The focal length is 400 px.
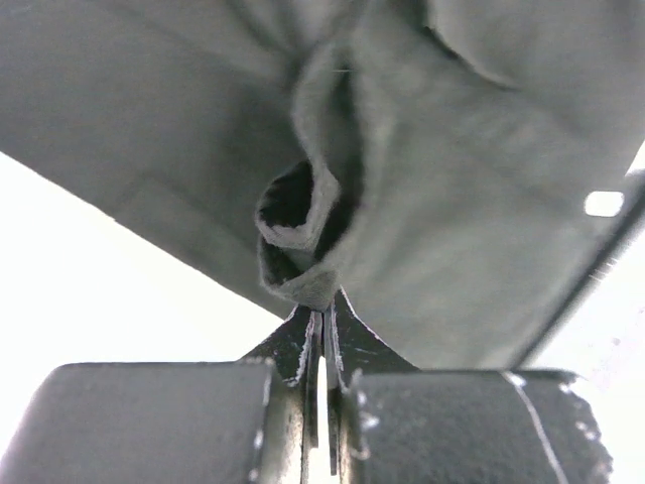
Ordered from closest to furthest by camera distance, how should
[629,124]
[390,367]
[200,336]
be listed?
[390,367]
[200,336]
[629,124]

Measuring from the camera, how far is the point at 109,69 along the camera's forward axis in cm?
14.7

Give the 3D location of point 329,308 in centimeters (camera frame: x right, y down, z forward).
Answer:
(0.0, 1.9, 11.4)

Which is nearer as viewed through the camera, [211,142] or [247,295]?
[211,142]

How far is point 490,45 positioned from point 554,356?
0.757 feet

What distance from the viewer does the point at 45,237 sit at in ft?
0.500

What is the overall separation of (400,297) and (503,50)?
14.2 centimetres

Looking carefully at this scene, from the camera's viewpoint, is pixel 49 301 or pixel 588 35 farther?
pixel 588 35

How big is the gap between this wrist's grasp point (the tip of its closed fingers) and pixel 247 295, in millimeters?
56

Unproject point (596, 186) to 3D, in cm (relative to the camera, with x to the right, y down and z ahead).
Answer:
(17.3, -3.7, 25.3)

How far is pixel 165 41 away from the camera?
0.151 meters

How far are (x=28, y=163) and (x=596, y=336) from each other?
0.380 meters

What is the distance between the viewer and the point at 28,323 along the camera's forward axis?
15.7cm

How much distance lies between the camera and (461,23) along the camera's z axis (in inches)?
7.42

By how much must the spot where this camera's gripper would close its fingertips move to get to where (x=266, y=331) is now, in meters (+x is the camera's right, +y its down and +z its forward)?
(-0.029, 0.026, 0.051)

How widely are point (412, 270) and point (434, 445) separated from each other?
19.8 cm

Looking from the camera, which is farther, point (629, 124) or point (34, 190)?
point (629, 124)

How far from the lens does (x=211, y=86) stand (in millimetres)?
161

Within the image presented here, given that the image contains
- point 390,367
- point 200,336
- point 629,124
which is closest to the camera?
point 390,367

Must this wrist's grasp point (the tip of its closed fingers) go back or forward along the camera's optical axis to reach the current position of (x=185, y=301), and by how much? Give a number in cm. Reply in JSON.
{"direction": "forward", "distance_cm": 3.1}

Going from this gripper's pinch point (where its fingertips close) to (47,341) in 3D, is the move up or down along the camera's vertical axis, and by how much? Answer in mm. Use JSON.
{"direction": "down", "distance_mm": 22}

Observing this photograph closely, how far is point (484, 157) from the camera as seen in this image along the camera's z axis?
0.221m

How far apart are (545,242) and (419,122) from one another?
0.406 ft

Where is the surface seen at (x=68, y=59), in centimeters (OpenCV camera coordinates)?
(-9.4, -6.6, 14.1)

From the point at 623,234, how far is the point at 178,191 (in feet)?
0.996

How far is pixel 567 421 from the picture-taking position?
0.031 m

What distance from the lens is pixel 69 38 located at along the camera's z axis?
140 mm
